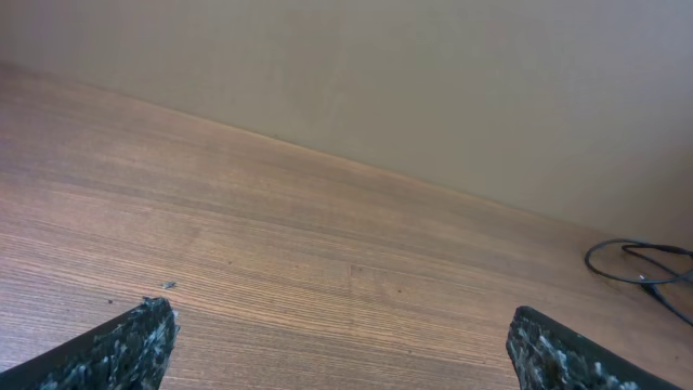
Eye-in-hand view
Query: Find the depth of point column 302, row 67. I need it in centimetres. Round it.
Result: roughly 55 centimetres
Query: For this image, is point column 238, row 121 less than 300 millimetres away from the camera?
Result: no
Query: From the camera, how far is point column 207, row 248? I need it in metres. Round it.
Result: roughly 0.34 metres
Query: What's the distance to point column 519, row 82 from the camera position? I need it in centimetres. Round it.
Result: roughly 58 centimetres
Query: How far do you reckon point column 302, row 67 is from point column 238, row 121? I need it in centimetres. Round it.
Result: roughly 14 centimetres
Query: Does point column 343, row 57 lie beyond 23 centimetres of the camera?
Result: yes
